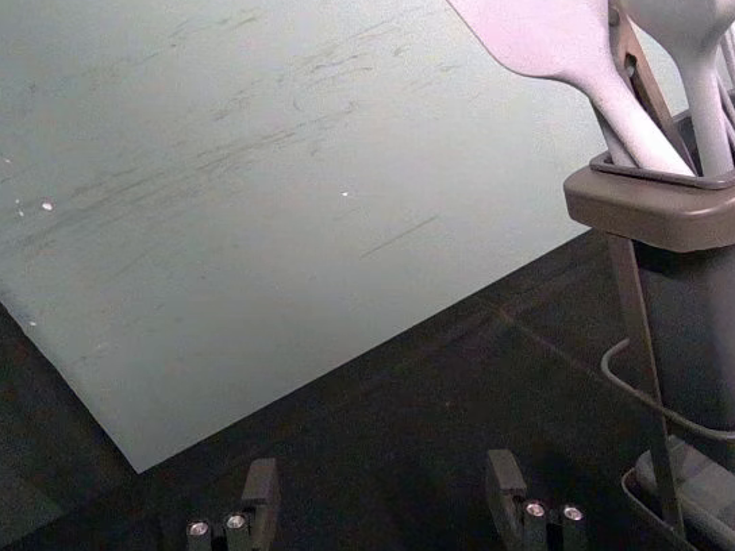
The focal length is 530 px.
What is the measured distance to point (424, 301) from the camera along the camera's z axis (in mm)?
794

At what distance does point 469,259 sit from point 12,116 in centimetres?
60.0

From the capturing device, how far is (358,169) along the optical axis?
27.39 inches

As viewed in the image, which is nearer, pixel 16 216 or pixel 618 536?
pixel 618 536

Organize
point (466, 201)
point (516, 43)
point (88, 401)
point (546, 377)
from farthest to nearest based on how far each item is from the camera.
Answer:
point (466, 201) → point (88, 401) → point (546, 377) → point (516, 43)

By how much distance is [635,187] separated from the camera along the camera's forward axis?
159mm

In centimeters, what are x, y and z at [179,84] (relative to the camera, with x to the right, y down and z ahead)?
(-21.3, -21.6, 59.3)

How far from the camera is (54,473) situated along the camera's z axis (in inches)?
24.08

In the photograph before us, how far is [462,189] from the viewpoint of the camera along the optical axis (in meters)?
0.756

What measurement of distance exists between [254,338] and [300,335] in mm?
64

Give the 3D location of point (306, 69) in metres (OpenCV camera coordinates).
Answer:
(-0.074, -0.248, 0.634)

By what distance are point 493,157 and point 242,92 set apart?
358 mm

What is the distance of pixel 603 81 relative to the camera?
16.0 cm

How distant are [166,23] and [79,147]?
0.168 m

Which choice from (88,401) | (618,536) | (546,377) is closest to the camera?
(618,536)

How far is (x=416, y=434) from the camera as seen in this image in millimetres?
361

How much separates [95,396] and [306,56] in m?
0.499

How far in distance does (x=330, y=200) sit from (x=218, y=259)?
0.533 feet

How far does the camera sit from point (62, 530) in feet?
1.335

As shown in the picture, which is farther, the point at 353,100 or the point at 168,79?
the point at 353,100

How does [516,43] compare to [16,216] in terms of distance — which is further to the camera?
[16,216]

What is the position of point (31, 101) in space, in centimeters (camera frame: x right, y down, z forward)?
(-35.6, -18.4, 55.1)

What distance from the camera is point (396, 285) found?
0.769 m
